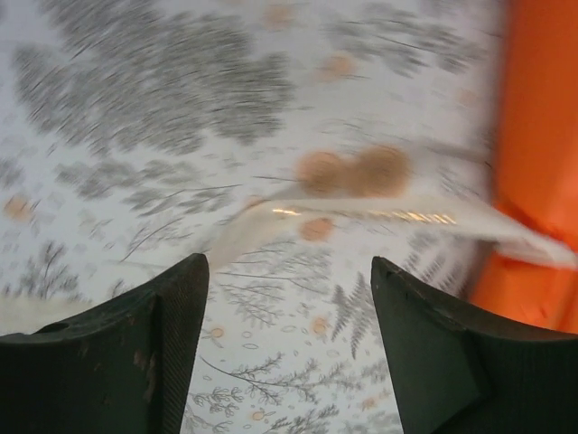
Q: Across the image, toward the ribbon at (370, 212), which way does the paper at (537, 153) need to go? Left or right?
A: Left.
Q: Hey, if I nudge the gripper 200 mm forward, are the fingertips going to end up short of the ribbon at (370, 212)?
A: No.
